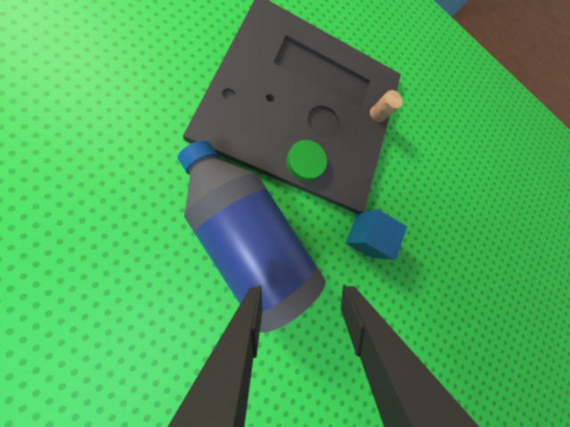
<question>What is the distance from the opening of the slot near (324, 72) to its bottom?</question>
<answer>0.2 in</answer>
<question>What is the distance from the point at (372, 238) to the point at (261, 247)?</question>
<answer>4.5 in</answer>
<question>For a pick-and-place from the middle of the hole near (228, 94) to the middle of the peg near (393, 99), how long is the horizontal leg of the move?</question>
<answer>6.9 in</answer>
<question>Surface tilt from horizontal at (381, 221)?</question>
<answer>0°</answer>
